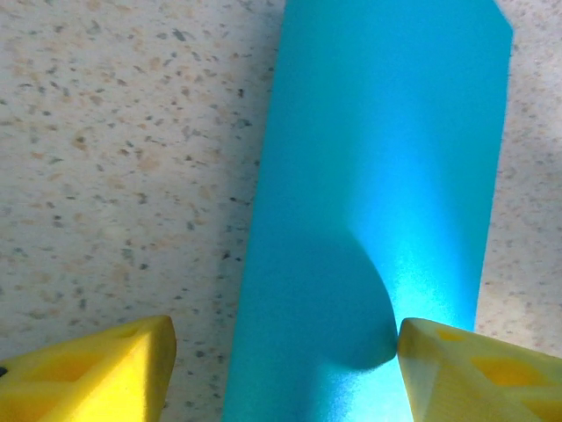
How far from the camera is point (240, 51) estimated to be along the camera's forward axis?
13.0cm

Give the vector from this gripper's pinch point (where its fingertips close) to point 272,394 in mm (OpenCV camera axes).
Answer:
(-4, 16, 1)

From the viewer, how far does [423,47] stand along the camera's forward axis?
113 millimetres

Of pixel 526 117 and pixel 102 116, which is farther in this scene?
pixel 526 117

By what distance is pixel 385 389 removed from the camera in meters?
0.101

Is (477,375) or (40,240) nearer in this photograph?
(477,375)

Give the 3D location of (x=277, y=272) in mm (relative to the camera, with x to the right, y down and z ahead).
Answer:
(-1, 17, 93)

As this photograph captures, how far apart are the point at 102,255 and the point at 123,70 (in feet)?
0.200

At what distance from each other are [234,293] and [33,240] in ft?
0.200

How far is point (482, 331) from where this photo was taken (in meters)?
0.152

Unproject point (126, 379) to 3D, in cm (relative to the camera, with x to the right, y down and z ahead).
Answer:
(-3.1, 3.4, 6.9)

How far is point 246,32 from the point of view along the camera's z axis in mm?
132

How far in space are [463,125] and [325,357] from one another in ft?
0.301

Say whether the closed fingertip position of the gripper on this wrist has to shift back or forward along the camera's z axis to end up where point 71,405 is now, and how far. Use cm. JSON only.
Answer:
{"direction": "back", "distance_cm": 3.8}

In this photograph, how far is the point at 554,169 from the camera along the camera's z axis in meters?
0.191

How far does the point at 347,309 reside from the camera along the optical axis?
9.6 centimetres

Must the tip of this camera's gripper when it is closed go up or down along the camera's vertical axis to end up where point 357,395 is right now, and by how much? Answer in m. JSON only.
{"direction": "down", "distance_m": 0.019}

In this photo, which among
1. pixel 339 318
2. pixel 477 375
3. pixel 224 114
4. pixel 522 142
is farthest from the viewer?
pixel 522 142

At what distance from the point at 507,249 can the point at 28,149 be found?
20.0 cm

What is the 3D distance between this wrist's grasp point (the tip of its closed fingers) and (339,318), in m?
0.016

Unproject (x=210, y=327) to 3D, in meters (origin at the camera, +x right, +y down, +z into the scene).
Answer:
(-0.023, 0.038, 0.110)

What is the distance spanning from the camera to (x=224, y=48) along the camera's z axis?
12.8 cm

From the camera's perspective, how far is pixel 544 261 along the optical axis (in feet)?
0.574

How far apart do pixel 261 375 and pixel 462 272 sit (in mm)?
76

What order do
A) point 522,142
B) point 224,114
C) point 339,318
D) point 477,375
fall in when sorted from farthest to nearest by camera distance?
point 522,142, point 224,114, point 339,318, point 477,375

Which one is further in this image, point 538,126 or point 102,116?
point 538,126

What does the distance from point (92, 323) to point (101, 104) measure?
0.223 ft
